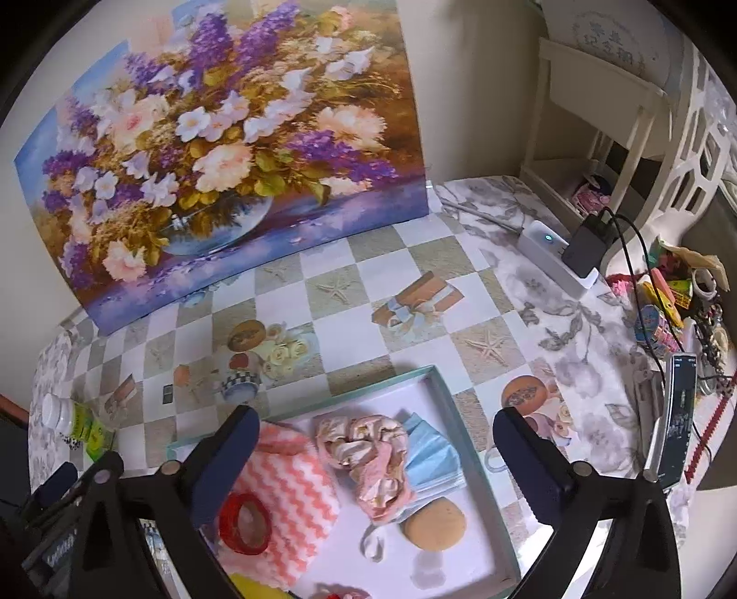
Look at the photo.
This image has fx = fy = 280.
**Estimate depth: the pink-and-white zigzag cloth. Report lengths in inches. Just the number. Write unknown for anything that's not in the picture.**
7.7

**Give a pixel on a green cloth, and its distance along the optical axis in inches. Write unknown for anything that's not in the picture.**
unknown

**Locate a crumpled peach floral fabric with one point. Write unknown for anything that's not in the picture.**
column 368, row 452

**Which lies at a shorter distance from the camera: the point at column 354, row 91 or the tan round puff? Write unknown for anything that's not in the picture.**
tan round puff

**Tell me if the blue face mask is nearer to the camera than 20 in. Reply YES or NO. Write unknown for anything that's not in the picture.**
YES

